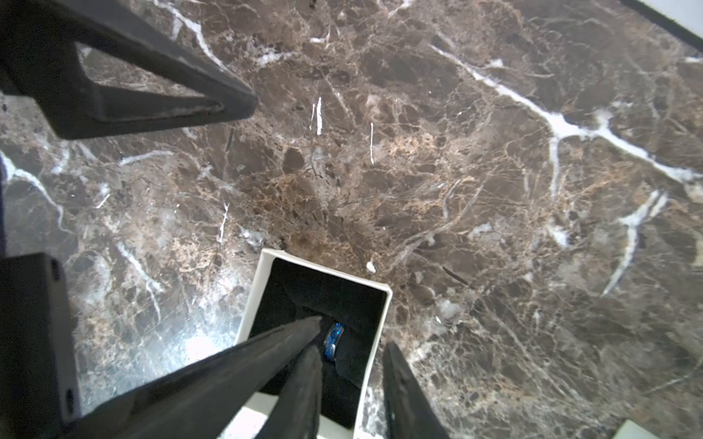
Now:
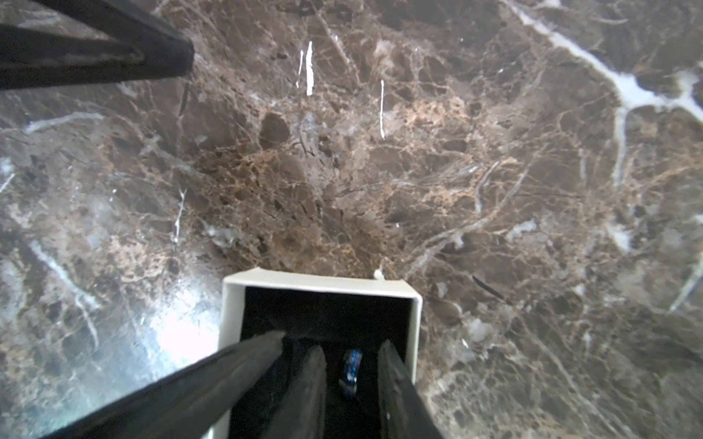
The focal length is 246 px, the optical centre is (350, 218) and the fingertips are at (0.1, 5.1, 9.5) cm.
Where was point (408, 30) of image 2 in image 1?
[390, 87]
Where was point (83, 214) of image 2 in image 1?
[155, 222]
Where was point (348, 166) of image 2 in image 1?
[347, 184]
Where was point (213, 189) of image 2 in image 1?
[248, 203]
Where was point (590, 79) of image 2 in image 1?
[528, 118]
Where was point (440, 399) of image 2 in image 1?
[419, 365]
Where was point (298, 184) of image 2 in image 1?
[310, 198]
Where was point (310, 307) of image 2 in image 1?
[314, 285]
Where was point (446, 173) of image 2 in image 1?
[420, 189]
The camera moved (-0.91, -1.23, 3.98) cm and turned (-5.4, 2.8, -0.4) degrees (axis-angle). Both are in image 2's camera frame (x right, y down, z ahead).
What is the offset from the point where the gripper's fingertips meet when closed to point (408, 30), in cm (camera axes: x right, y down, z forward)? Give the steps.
Same point in image 1: (390, 87)
Lens distortion: small
Without the rotation = (390, 87) rotated by (5.4, -2.8, 0.4) degrees = (381, 57)
Disparity in x = 381 − 408 = -27 px
Pixels from centre = 381 − 350 = 31 px
Depth = (focal length × move right − pixels from centre × move ahead) ÷ disparity = (246 × (-0.91) − 31 × 3.98) ÷ (-27) = (-223.86 − 123.38) ÷ (-27) = -347.24 ÷ (-27) = 12.9 cm
Right of the camera ≈ 3.0 cm
Down from the camera ≈ -9.2 cm
From the fingertips = (right, down, depth) − fingertips = (3.0, -9.2, 12.9) − (0.1, 5.1, 9.5) = (2.9, -14.3, 3.4) cm
Between the fingers? no
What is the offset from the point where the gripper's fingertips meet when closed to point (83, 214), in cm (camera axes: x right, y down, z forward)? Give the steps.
Same point in image 1: (155, 222)
Lens distortion: small
Without the rotation = (155, 222) rotated by (5.4, -2.8, 0.4) degrees = (134, 197)
Disparity in x = 134 − 83 = 51 px
Pixels from centre = 134 − 350 = -216 px
Depth = (focal length × move right − pixels from centre × move ahead) ÷ disparity = (246 × (-0.91) − (-216) × 3.98) ÷ 51 = (-223.86 − (-859.68)) ÷ 51 = 635.82 ÷ 51 = 12.5 cm
Right of the camera = (x − centre x) × depth ÷ focal length = (83 − 350) × 12.5 ÷ 246 = -13.6 cm
Down from the camera = (y − centre y) × depth ÷ focal length = (214 − 218) × 12.5 ÷ 246 = -0.2 cm
From the fingertips = (right, down, depth) − fingertips = (-13.6, -0.2, 12.5) − (0.1, 5.1, 9.5) = (-13.7, -5.3, 3.0) cm
Between the fingers? no
